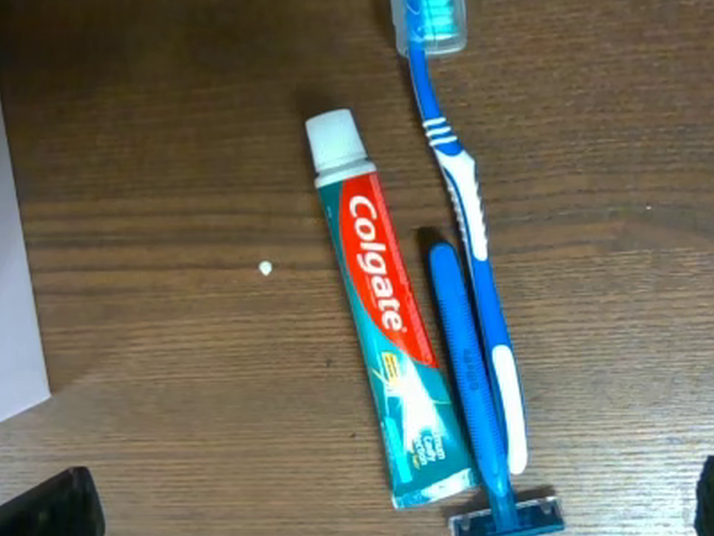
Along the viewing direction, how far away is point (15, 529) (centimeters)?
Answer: 7.1 cm
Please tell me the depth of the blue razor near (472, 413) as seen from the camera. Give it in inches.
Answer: 8.0 in
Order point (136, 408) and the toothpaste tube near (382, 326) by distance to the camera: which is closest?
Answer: The toothpaste tube near (382, 326)
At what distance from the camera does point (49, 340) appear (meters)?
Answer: 0.235 m
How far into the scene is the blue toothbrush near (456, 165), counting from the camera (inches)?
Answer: 7.8 in
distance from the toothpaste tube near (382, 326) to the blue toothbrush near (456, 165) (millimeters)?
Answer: 60 mm
